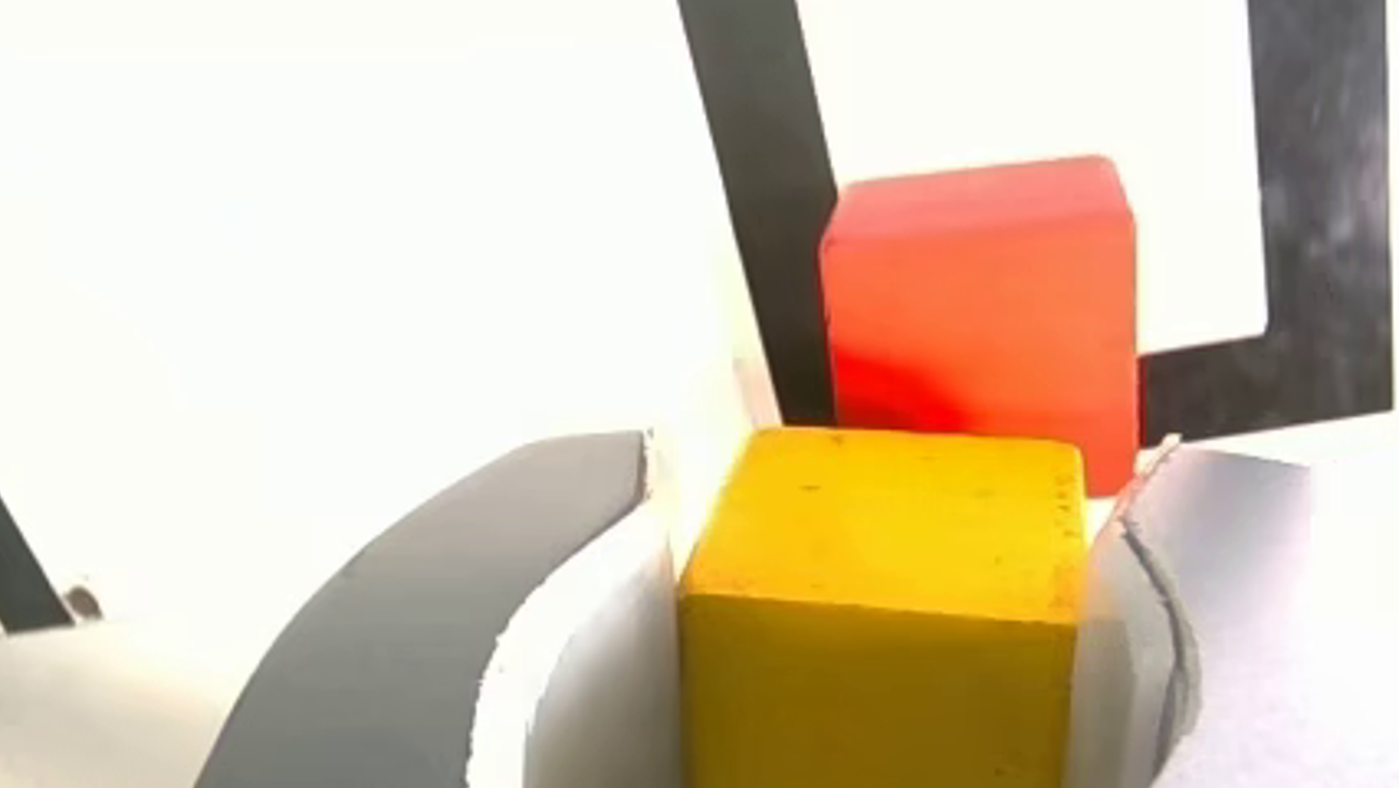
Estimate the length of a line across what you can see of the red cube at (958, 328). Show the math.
True size ≈ 3.9 cm
Edges: (830, 331), (1135, 325)
Apparent size = √((1135 - 830)² + (331 - 325)²) = 305 px
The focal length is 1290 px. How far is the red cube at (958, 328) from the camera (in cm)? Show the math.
Depth = focal length · true size / apparent size = 1290 · 3.9 / 305 = 16.5 cm
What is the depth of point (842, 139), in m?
0.199
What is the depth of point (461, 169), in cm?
21.5
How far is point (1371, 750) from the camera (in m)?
0.069
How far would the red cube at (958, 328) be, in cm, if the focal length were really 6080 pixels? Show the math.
Depth = focal length · true size / apparent size = 6080 · 3.9 / 305 = 77.7 cm
